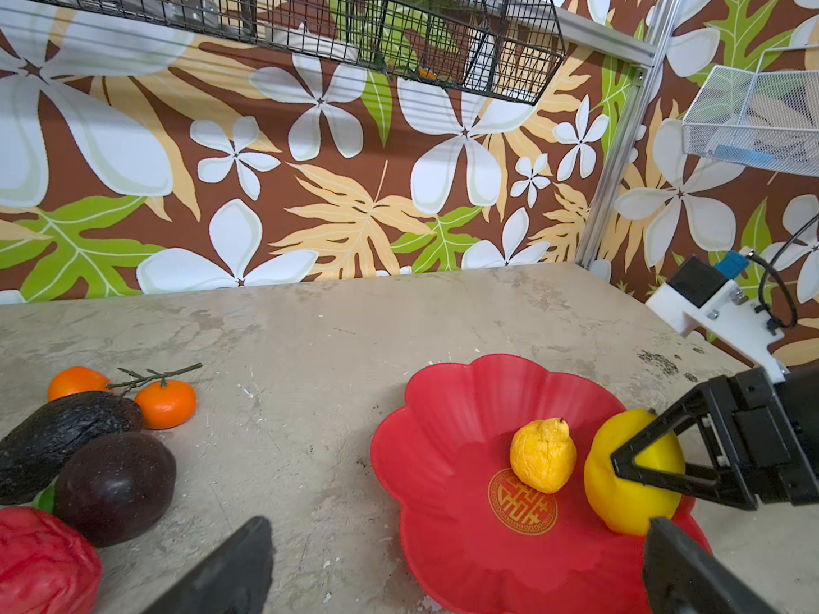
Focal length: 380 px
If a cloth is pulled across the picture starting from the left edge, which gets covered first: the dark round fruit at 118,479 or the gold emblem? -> the dark round fruit
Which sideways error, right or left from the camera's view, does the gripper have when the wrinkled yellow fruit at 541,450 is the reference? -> left
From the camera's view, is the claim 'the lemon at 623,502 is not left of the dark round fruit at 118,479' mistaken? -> no
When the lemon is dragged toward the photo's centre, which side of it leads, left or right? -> left
